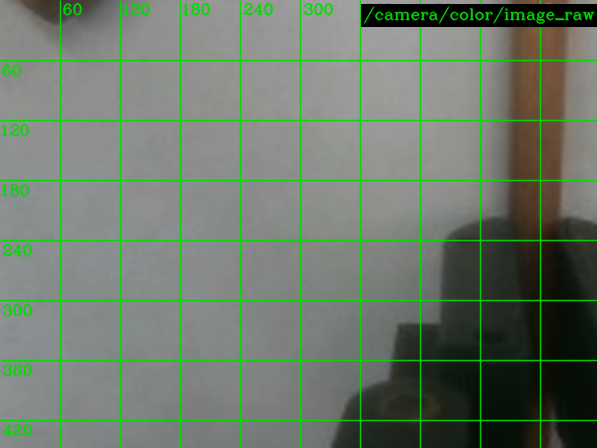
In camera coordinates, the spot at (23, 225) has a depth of 119 mm.
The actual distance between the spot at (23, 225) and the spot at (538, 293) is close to 73 mm.
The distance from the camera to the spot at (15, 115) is 117 mm.
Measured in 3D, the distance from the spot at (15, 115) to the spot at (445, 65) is 60 mm.
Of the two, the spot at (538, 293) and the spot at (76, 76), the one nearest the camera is the spot at (538, 293).
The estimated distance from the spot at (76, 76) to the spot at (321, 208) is 38 mm.
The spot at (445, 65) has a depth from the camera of 104 mm.
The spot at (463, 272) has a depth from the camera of 79 mm.
